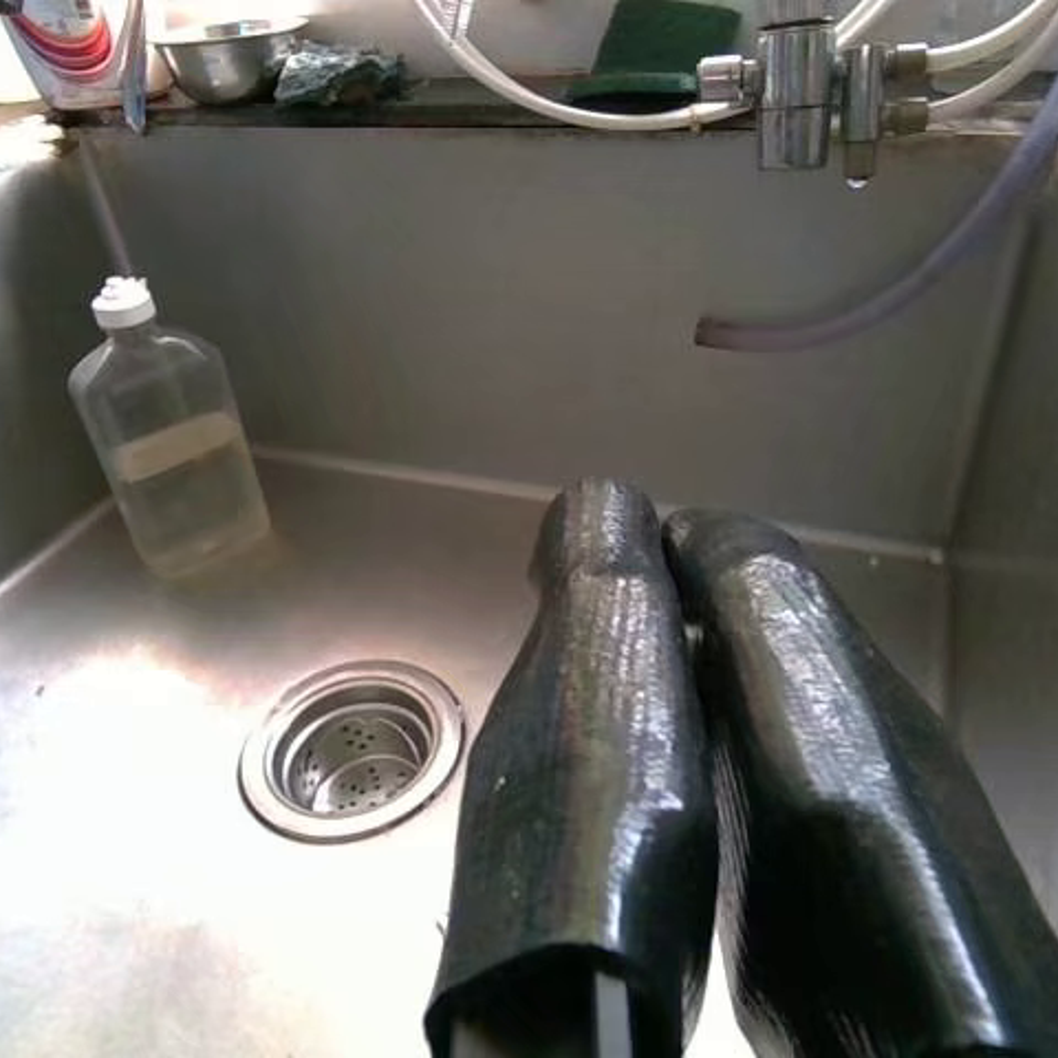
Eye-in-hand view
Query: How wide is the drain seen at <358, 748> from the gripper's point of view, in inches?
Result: Roughly 4.3 inches
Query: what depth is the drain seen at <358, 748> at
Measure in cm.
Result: Roughly 44.2 centimetres
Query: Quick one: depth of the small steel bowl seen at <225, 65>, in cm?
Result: Roughly 48.0 centimetres
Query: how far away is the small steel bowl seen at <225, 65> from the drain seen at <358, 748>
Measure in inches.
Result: Roughly 14.7 inches
